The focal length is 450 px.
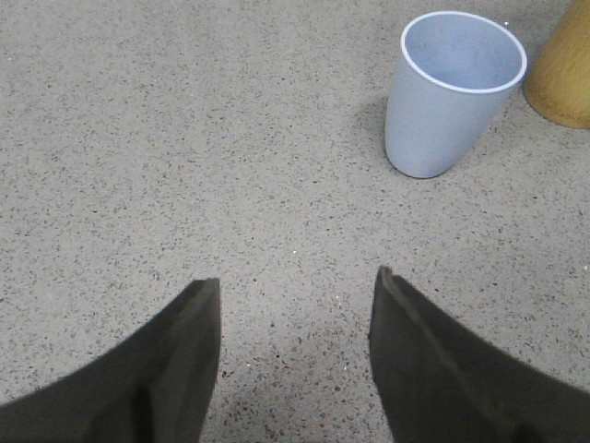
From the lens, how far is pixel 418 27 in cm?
30.3

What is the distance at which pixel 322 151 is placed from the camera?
1.219 ft

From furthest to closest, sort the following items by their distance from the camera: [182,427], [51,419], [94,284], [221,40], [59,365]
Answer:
1. [221,40]
2. [94,284]
3. [59,365]
4. [182,427]
5. [51,419]

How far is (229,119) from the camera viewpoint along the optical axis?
15.18 inches

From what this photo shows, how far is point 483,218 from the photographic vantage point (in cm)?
34.3

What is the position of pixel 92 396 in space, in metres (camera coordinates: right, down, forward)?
(-0.030, 0.029, 0.067)

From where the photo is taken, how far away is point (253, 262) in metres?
0.314

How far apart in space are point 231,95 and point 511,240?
0.256 meters

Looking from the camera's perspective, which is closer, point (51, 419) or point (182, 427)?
point (51, 419)

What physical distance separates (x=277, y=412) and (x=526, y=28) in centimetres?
44.7

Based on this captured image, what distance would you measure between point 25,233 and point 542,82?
428mm

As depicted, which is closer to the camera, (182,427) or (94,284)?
(182,427)

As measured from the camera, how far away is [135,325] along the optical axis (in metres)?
0.288

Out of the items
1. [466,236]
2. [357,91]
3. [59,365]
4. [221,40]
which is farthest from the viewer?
[221,40]

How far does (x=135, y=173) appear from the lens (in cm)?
35.0

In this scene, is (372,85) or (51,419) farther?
(372,85)

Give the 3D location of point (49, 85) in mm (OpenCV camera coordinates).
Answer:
(-215, -101, 397)

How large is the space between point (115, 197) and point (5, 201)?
0.077 meters

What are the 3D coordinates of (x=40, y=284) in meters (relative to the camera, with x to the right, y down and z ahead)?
(-0.167, 0.055, 0.299)

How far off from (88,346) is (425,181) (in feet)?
0.869

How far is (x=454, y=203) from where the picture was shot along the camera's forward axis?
0.349 meters

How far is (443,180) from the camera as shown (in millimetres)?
360

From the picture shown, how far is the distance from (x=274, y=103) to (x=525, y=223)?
0.225 metres
